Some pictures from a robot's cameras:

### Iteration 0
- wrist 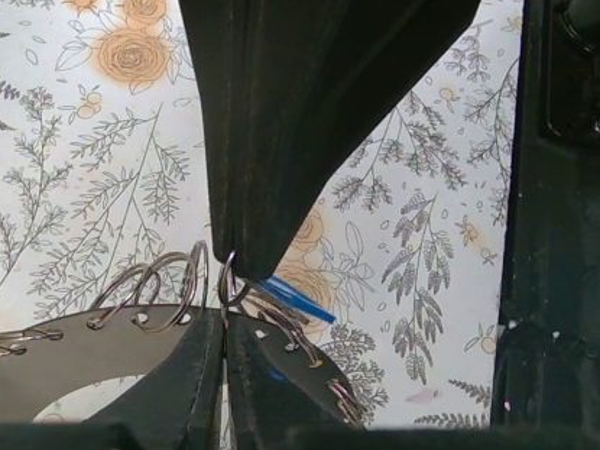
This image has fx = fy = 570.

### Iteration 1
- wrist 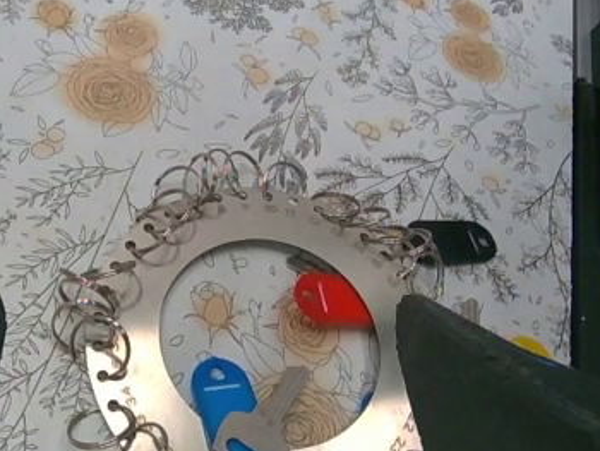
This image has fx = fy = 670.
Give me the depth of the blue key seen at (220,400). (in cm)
23.4 centimetres
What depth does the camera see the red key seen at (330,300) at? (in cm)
26.9 centimetres
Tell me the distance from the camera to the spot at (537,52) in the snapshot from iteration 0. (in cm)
40.7 centimetres
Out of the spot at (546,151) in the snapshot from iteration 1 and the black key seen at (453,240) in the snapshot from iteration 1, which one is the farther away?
The spot at (546,151) in the snapshot from iteration 1
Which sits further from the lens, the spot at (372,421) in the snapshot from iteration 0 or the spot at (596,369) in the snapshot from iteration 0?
The spot at (596,369) in the snapshot from iteration 0
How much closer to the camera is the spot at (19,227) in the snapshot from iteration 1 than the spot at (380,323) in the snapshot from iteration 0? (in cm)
4.0 centimetres
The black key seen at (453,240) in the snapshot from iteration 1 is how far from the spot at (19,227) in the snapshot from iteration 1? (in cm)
19.0 centimetres
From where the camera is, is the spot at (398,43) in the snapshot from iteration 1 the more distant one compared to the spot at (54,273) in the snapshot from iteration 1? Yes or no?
Yes
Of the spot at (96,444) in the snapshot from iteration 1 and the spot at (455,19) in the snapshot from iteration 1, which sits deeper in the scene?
The spot at (455,19) in the snapshot from iteration 1
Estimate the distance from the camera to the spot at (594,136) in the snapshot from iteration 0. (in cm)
37.6 centimetres
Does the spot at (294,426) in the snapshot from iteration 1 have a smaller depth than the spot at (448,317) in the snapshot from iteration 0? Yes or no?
Yes
